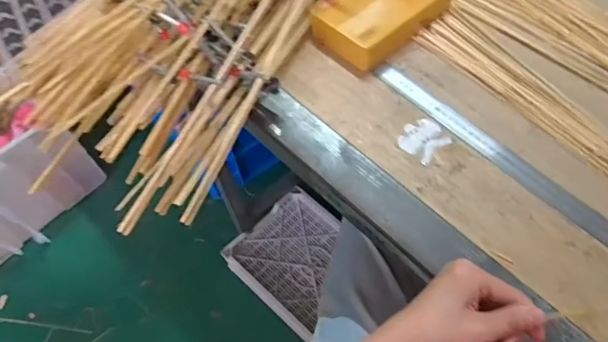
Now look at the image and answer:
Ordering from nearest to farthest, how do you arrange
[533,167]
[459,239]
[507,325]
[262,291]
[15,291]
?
[507,325] → [459,239] → [533,167] → [262,291] → [15,291]

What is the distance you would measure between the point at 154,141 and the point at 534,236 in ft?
1.342

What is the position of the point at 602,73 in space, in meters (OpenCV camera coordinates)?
(0.387, -0.127, 0.534)

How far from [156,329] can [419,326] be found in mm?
925

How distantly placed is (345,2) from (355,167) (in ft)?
0.744

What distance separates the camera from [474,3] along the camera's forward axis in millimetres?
621

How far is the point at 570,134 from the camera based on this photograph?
1.591 feet

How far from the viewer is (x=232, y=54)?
19.57 inches

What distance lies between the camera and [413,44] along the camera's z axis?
58.4 centimetres

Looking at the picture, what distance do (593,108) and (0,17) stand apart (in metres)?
0.722

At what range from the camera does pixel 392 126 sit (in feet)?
1.681

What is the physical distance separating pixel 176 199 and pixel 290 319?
62.3cm

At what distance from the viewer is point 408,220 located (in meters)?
0.442

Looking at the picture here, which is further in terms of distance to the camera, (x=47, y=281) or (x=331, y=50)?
(x=47, y=281)

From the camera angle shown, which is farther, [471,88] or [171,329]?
[171,329]

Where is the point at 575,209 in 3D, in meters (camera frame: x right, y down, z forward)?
(0.292, 0.041, 0.436)

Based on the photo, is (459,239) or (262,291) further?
(262,291)

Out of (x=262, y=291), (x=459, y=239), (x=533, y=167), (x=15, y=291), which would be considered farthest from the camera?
(x=15, y=291)

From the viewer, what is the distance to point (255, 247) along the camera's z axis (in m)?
1.076

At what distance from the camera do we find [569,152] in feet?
1.564

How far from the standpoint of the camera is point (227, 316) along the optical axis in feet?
3.541

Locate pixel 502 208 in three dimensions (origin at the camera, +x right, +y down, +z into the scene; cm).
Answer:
(21.3, 4.0, 44.5)

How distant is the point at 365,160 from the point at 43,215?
0.991 meters
